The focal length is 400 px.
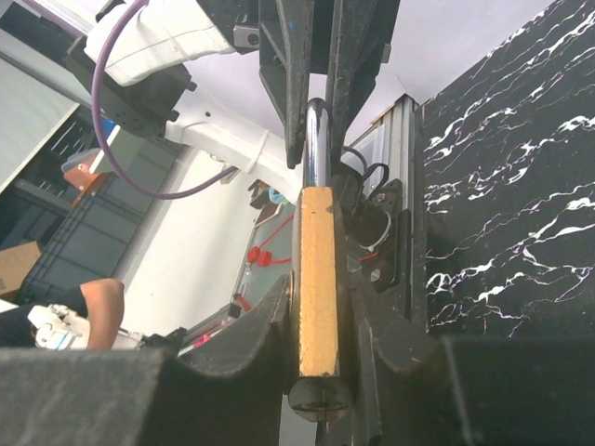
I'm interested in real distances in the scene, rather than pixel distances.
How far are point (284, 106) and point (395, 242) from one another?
0.409 meters

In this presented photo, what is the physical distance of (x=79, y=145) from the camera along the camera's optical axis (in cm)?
279.6

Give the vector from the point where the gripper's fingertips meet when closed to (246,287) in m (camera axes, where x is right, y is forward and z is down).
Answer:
(-0.123, 0.833, 0.137)

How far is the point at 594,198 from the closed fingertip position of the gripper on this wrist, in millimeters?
337

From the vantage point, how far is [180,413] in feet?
0.146

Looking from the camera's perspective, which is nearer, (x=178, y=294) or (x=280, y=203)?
(x=280, y=203)

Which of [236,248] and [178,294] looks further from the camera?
[236,248]

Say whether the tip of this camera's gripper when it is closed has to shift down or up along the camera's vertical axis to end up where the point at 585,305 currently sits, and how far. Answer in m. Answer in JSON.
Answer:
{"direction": "down", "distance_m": 0.048}

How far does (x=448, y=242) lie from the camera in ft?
1.574

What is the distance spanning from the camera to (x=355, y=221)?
1.844 feet

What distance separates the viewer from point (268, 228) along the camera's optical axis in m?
1.065

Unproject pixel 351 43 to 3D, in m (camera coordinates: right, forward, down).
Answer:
(0.021, 0.150, -0.067)

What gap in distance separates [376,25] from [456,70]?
1.857ft

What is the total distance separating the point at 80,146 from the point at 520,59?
9.443 ft

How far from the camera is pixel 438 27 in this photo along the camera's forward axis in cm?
65.6

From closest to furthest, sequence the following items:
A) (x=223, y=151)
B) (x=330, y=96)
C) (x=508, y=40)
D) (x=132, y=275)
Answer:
1. (x=330, y=96)
2. (x=223, y=151)
3. (x=508, y=40)
4. (x=132, y=275)

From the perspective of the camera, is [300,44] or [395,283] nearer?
[300,44]

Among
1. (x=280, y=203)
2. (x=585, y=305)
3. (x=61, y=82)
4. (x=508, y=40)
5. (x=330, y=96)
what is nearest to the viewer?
(x=330, y=96)

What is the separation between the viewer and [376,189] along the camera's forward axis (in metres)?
0.673

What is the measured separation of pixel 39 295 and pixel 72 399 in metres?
2.377

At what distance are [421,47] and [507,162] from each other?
32.6 centimetres

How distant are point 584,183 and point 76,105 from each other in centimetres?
311.2

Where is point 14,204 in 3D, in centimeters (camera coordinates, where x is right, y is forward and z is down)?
(-165.4, 247.4, -10.5)

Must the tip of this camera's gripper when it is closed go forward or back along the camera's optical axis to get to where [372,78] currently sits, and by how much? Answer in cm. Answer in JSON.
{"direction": "forward", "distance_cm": 5.2}

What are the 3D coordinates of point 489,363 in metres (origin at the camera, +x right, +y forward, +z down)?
(0.016, 0.032, 0.012)

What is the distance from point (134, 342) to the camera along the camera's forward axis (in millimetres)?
1085

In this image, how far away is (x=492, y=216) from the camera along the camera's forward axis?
0.441 metres
